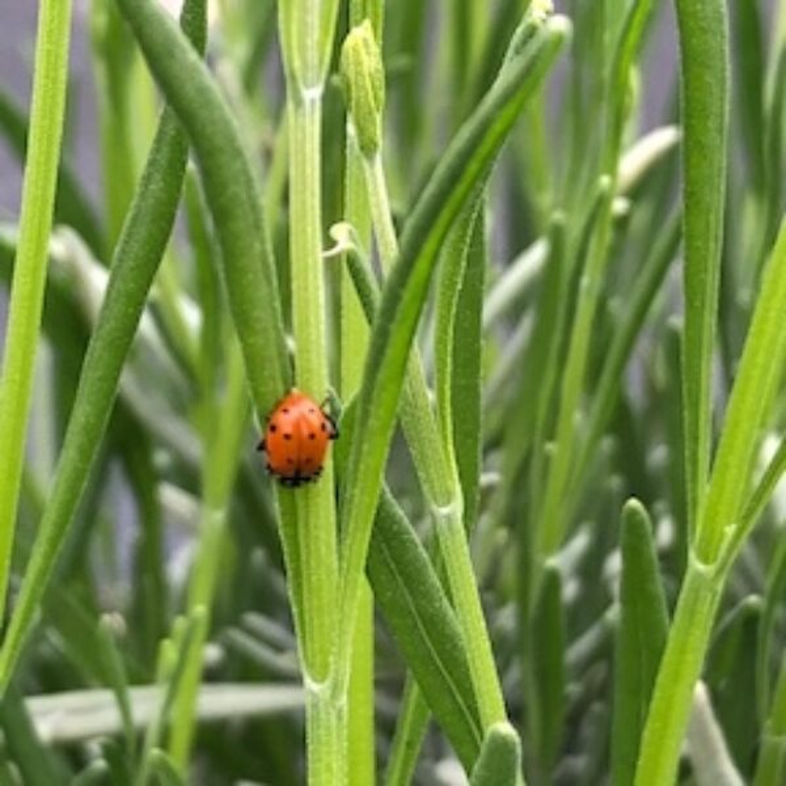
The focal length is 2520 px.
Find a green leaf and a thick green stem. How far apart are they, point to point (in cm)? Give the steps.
Green leaf: at (413, 296), depth ≈ 14.9 cm
Thick green stem: at (439, 478), depth ≈ 16.5 cm
Difference in the image plane ≈ 1.1 cm
Depth difference = 16.5 − 14.9 = 1.6 cm
Distance = √(difference in the image plane² + depth difference²) = √(1.1² + 1.6²) = 1.9 cm
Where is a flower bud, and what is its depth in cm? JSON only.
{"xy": [364, 85], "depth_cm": 15.9}
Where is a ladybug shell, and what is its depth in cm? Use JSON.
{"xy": [298, 439], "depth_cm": 15.1}
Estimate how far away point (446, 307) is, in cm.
16.7
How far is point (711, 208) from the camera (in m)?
0.17
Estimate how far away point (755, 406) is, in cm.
16.5
